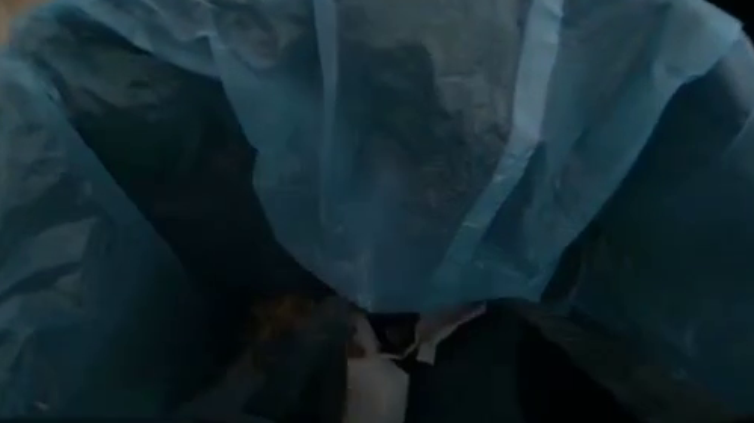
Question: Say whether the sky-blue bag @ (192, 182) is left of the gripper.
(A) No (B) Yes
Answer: B

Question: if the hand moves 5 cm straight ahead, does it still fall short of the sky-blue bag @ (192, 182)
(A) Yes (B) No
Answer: A

